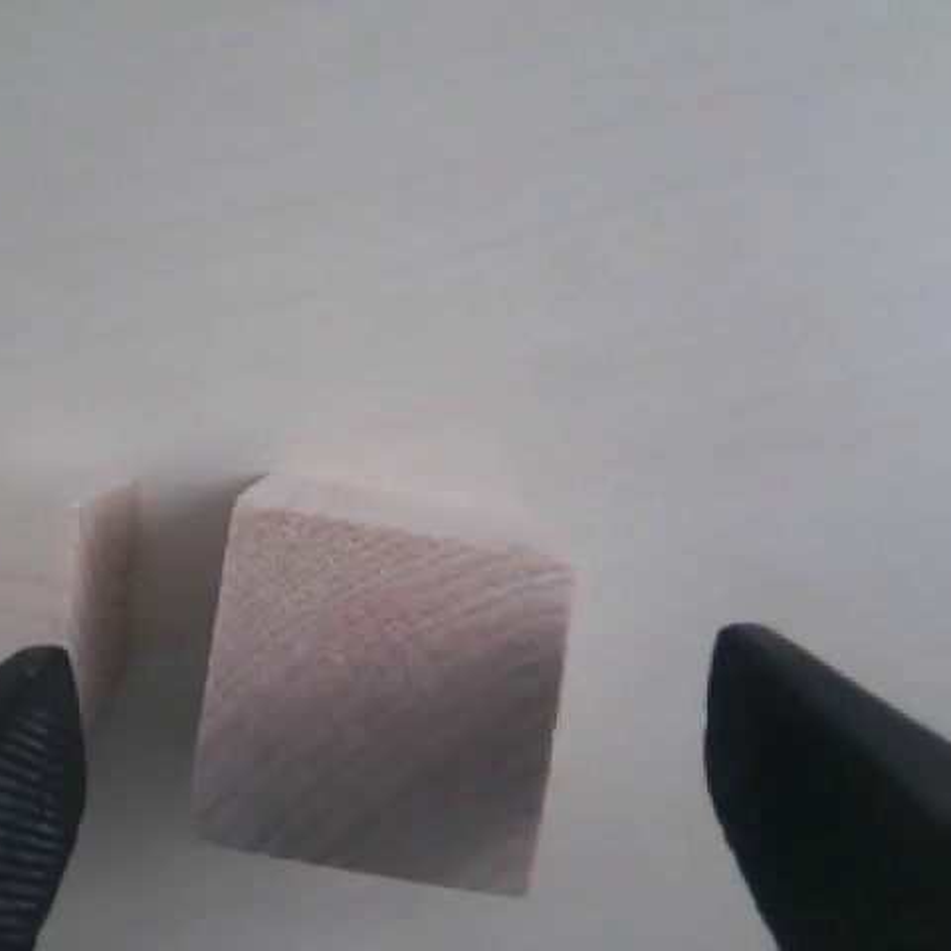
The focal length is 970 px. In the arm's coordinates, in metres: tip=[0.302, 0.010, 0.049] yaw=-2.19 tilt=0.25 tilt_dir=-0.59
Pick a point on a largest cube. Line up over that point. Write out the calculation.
Largest cube: at (383, 692)
Going straight down, the gripper lands at: (387, 666)
Gap right in the picture: about -0.001 m
Gap up in the picture: about -0.003 m
Picture right, in the arm's axes = (cos(yaw), sin(yaw)) = (cos(-2.19), sin(-2.19)) = (-0.580, -0.814)
Picture up, in the arm's axes = (-sin(yaw), cos(yaw)) = (0.814, -0.580)
Move = gap right * picture right + gap up * picture up = -0.001 * (-0.580, -0.814) + (-0.003) * (0.814, -0.580) = (-0.002, 0.003) m
New position = tip + move = (0.302, 0.010) + (-0.002, 0.003) = (0.300, 0.013) m
Length of the move = sqrt((-0.002)^2 + 0.003^2) = 0.004 m
Lined up before moving (within 0.02 m)? 0.004 < 0.02, so yes
